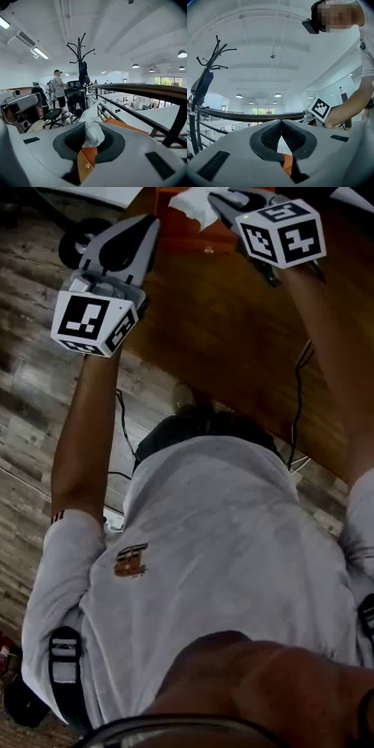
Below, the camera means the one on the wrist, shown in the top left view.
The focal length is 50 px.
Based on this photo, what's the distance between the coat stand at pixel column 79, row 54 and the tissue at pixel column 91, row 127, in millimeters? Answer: ~819 mm
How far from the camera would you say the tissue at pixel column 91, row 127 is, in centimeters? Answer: It's about 9.2 cm away.
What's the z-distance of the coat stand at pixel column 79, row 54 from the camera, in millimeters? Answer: It's about 645 mm away.
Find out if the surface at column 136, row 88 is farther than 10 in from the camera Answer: Yep
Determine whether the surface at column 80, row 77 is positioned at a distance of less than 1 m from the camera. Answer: Yep
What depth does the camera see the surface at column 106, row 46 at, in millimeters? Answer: About 3194 mm from the camera.
